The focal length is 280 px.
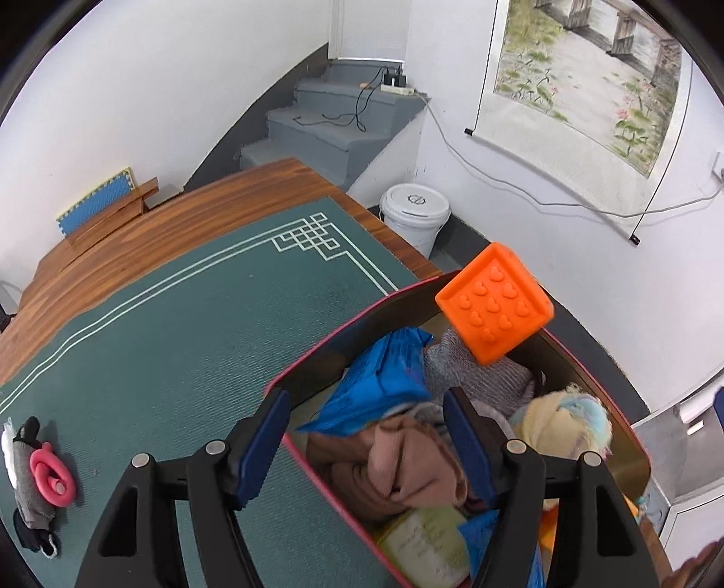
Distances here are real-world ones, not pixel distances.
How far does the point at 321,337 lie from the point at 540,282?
1.151 m

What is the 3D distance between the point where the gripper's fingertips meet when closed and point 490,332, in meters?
0.079

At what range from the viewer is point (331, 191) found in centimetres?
37.4

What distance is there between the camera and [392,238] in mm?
313

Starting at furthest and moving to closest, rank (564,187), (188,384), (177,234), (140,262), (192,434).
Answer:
(564,187), (177,234), (140,262), (188,384), (192,434)

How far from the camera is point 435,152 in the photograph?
3.680ft

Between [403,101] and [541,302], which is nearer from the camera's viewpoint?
[541,302]

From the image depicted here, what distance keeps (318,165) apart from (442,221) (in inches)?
26.28

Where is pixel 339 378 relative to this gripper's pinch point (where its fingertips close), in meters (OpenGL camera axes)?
(-0.018, -0.008, -0.063)

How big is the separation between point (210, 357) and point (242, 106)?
70.74 inches

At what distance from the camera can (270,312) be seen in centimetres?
23.9

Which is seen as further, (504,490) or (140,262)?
(140,262)

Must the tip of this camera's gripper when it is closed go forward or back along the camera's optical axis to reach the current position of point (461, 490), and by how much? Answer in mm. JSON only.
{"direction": "back", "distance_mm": 29}

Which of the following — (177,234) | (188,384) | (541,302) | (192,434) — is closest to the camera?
(541,302)

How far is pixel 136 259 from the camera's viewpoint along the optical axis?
0.277 meters

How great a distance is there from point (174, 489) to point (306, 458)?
76 mm

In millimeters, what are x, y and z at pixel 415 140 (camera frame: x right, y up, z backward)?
(238, 855, -1128)

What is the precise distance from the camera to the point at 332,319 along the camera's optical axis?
9.41 inches

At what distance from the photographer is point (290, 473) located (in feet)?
0.533

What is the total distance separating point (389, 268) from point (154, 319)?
9.86 inches

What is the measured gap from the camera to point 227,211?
1.111 feet

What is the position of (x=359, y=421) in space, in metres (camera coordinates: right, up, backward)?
(-0.003, -0.043, -0.110)

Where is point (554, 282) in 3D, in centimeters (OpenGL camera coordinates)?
(79.5, 15.0, -97.4)

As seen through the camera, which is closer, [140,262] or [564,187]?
[140,262]

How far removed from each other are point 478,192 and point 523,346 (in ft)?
3.649

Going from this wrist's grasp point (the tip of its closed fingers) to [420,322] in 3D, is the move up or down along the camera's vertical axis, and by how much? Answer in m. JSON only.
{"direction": "up", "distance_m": 0.032}

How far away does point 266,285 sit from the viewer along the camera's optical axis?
0.257 m
